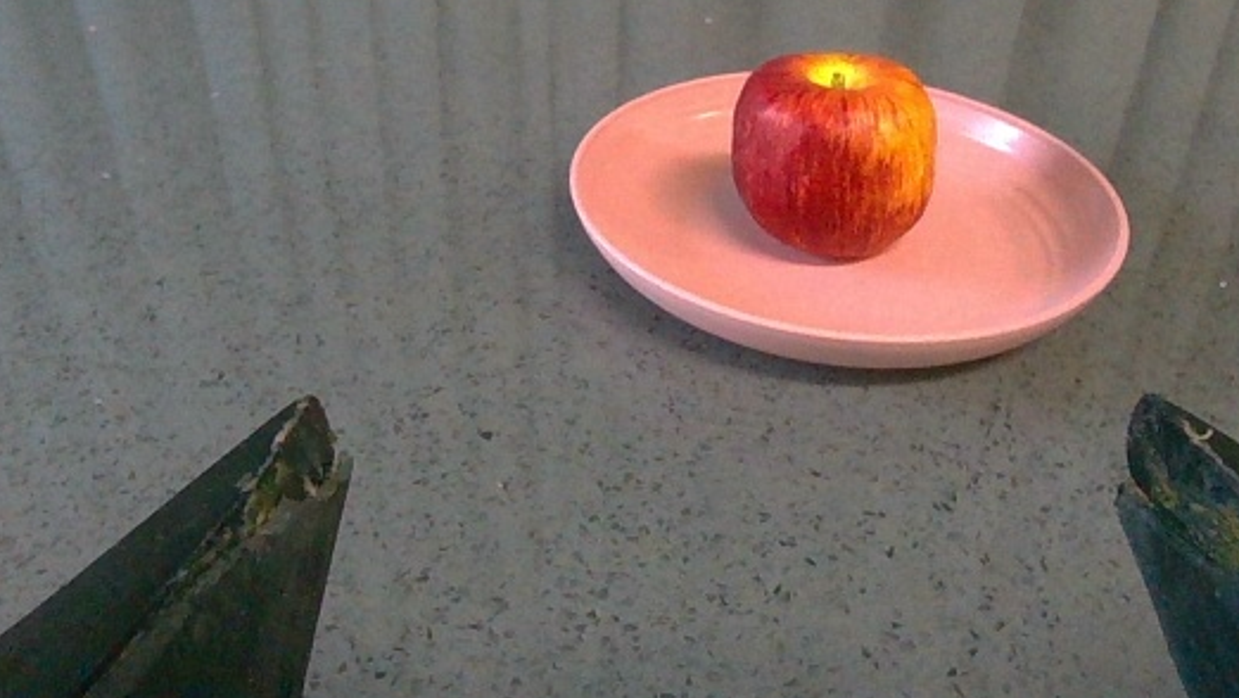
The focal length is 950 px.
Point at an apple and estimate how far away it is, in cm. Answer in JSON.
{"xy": [831, 150], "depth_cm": 29.5}
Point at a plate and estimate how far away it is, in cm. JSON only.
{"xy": [1017, 243], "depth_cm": 33.7}
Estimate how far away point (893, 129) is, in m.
0.297
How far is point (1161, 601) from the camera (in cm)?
9.2
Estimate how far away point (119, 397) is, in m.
0.275
